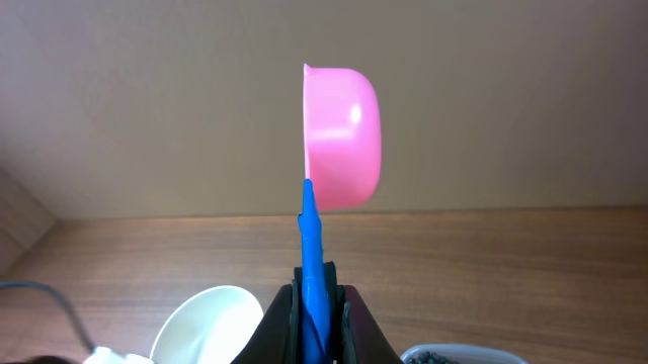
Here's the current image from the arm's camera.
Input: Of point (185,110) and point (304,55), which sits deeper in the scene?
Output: The more distant is point (185,110).
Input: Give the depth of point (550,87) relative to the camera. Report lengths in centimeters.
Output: That's 45.2 centimetres.
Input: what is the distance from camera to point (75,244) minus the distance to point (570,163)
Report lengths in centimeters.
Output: My estimate is 34.0 centimetres.
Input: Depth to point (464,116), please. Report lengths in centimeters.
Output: That's 50.6 centimetres.
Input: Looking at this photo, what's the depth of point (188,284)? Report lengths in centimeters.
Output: Point (188,284) sits about 66.6 centimetres away.
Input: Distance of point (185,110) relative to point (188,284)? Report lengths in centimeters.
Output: Best guess: 34.8 centimetres.
